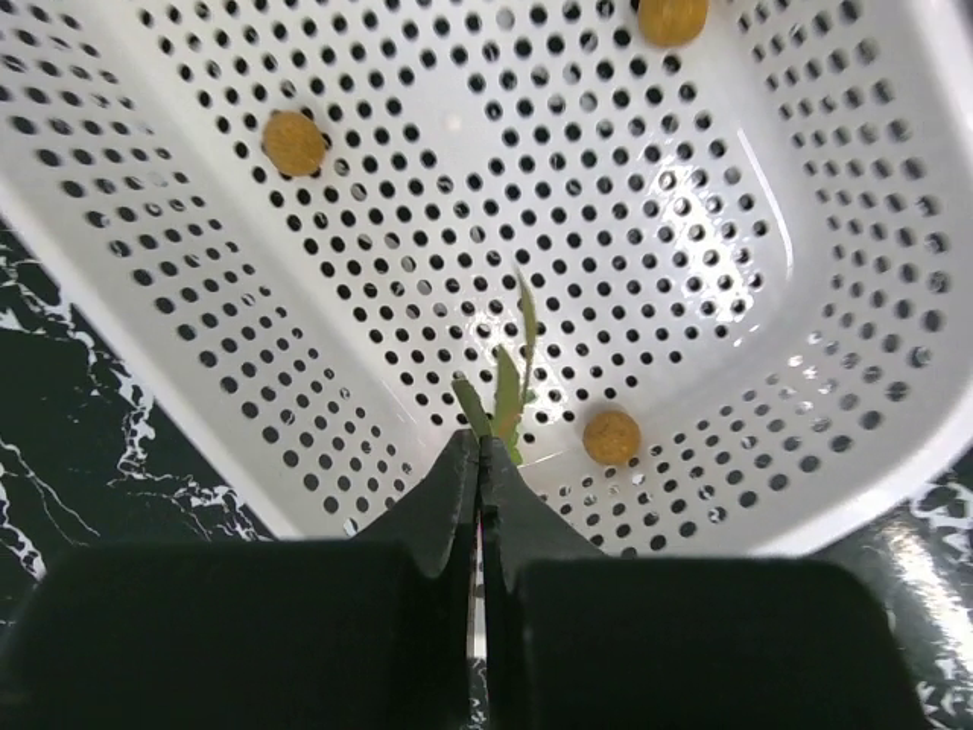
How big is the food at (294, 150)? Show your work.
Real span: about 2.4 cm
Edge pixels: (294, 111), (294, 175)
Span in pixels = 175 - 111 = 64 px
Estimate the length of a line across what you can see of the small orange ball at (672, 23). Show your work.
Real span: about 2.2 cm
Edge pixels: (639, 23), (704, 23)
Span in pixels = 704 - 639 = 65 px
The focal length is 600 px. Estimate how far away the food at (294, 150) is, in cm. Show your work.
Depth = focal length * real span / span in pixels = 600 * 2.4 / 64 = 22.5 cm
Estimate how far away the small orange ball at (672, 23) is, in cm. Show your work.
Depth = focal length * real span / span in pixels = 600 * 2.2 / 65 = 20.3 cm
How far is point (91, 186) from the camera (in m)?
0.202
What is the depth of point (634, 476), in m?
0.249
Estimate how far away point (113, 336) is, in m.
0.189
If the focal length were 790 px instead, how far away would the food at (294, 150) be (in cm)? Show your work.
Depth = focal length * real span / span in pixels = 790 * 2.4 / 64 = 29.6 cm
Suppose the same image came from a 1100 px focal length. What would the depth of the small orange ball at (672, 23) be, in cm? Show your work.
Depth = focal length * real span / span in pixels = 1100 * 2.2 / 65 = 37.2 cm
